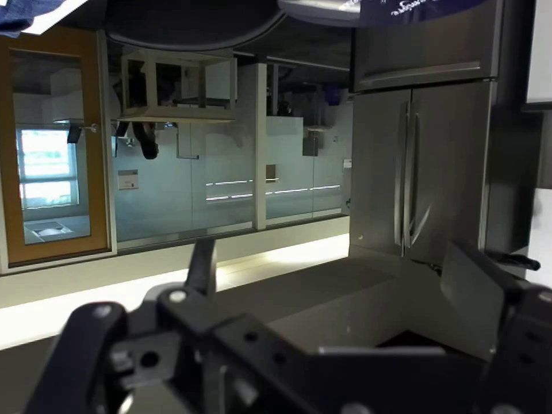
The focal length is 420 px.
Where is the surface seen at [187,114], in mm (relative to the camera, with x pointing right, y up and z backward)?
(-932, 980, -4404)

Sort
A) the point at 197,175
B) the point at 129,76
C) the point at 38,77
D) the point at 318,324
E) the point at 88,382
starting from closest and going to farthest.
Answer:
the point at 88,382 < the point at 318,324 < the point at 38,77 < the point at 129,76 < the point at 197,175

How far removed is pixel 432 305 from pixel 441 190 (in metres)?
1.074

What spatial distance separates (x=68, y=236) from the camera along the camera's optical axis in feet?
13.799

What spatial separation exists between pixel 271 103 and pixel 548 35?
12.083 ft

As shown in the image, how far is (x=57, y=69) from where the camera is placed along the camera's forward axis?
13.176ft

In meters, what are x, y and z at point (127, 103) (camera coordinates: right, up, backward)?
(-1.560, 1.094, -4.360)

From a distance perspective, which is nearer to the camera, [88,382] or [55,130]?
[88,382]

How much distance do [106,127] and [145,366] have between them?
15.053 feet

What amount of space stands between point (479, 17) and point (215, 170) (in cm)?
350.4

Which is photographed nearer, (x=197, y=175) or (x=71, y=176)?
(x=71, y=176)

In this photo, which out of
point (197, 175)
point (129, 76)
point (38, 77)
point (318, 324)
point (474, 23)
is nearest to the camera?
point (474, 23)

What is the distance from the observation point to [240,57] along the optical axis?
5.344 m

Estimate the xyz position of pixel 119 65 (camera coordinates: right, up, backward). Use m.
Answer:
(-1.662, 1.498, -4.386)

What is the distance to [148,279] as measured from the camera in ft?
14.970

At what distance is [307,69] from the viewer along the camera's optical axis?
19.506 ft

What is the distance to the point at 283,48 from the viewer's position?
5121mm

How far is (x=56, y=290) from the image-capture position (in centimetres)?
394.3

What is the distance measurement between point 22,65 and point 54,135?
68.8 cm

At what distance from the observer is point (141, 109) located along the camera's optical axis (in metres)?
4.262

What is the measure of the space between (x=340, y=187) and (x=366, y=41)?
149.33 inches

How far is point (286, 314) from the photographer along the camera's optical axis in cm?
300.2

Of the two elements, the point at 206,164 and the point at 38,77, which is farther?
the point at 206,164
